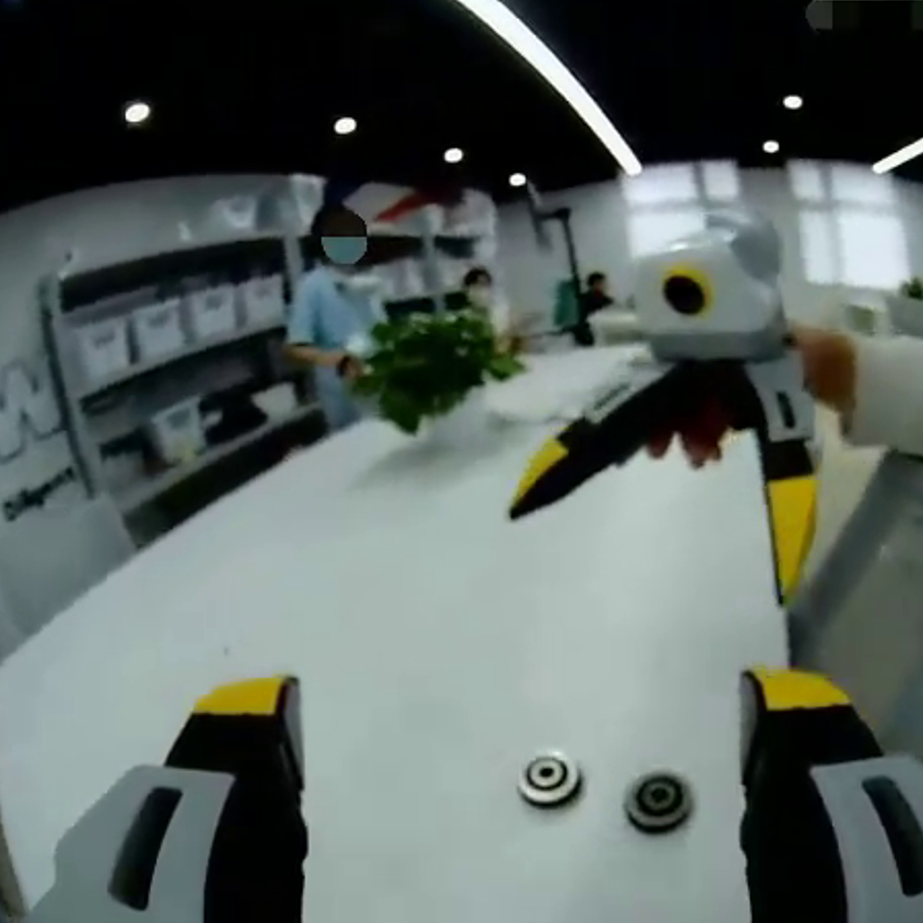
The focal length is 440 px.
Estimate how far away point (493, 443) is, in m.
0.946
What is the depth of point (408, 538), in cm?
62.4
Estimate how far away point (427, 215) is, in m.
3.164
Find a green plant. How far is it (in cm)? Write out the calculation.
Position in the image: (427, 361)
Endpoints: (365, 396), (487, 326)
Size in the image = √((487 − 365)² + (396 − 326)²) = 141 px
Physical size ≈ 28.7 cm
Depth = focal length × physical size ÷ size in the image = 440 × 28.7 ÷ 141 = 89.6 cm
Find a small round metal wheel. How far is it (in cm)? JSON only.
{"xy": [551, 777], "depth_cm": 24.3}
